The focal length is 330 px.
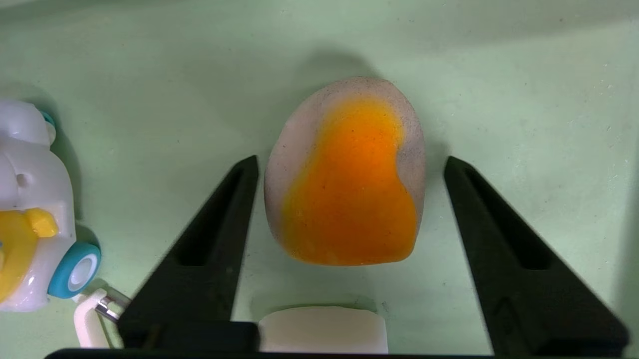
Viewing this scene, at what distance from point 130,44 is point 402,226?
0.121 metres

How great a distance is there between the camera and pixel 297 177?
0.294ft

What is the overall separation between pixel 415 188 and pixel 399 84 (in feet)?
0.140

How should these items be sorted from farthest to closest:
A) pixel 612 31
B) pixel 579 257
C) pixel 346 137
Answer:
pixel 579 257
pixel 612 31
pixel 346 137

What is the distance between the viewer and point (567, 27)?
0.361ft

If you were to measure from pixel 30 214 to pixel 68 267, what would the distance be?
28mm

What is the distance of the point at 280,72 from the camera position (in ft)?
0.403

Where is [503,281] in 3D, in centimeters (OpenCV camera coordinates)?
(4.3, 2.4, 7.6)

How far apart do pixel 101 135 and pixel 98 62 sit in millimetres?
30

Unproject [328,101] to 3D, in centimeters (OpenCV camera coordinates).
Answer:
(0.2, -2.2, 8.9)

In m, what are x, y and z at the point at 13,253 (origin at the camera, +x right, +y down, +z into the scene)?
(-0.112, 0.026, 0.117)

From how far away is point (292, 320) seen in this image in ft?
0.493

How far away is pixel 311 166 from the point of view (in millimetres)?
89

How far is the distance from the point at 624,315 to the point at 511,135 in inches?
4.08

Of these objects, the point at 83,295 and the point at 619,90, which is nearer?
the point at 619,90

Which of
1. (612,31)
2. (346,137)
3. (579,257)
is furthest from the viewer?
(579,257)

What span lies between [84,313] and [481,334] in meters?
0.196

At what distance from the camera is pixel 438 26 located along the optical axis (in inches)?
4.46

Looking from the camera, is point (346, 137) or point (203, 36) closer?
point (346, 137)

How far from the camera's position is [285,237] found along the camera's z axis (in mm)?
94

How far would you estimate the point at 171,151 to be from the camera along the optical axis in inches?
5.41

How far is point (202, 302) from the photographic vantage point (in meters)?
0.066

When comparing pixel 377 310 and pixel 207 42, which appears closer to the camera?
pixel 207 42
